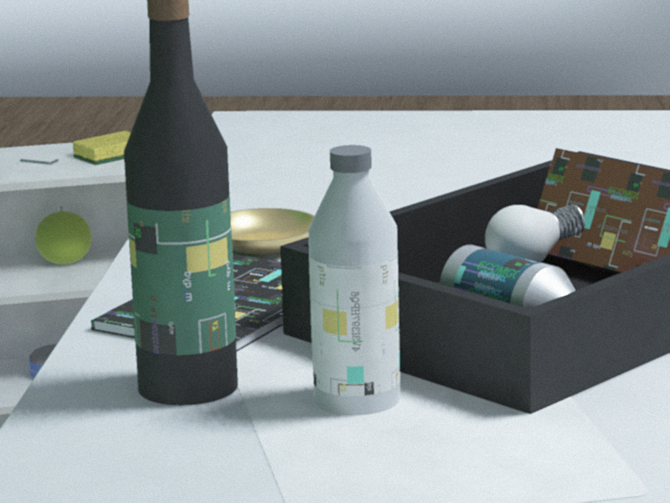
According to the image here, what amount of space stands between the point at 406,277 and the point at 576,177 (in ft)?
0.950

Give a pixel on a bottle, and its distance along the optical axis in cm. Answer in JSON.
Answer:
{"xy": [353, 292], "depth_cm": 146.6}

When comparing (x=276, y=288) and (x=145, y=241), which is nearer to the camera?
(x=145, y=241)

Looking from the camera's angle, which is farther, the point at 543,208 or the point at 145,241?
the point at 543,208

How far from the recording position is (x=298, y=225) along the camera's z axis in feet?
6.276

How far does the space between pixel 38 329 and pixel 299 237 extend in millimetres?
1383

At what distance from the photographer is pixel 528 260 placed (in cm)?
162.8

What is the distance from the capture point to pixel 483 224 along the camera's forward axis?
179.8cm

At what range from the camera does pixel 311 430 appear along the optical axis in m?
1.470

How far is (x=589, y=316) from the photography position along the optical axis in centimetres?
151.4

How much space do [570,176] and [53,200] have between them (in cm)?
145.8

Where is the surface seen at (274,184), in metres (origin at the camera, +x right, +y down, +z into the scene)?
(-0.062, -0.069, 2.096)

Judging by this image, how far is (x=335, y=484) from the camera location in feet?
4.523

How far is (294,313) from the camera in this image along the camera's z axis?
164.9 cm

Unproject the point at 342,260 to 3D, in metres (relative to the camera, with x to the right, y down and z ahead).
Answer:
(0.006, 0.006, 1.460)

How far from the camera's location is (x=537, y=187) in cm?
184.1

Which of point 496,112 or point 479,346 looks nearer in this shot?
point 479,346

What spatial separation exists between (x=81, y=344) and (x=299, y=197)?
443 mm
